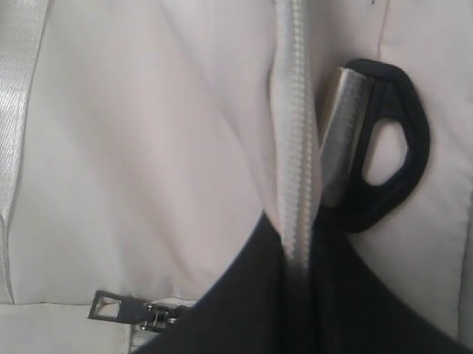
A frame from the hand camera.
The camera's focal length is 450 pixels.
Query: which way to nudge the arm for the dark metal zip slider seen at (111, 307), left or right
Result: left
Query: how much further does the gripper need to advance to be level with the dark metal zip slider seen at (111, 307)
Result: 29 millimeters
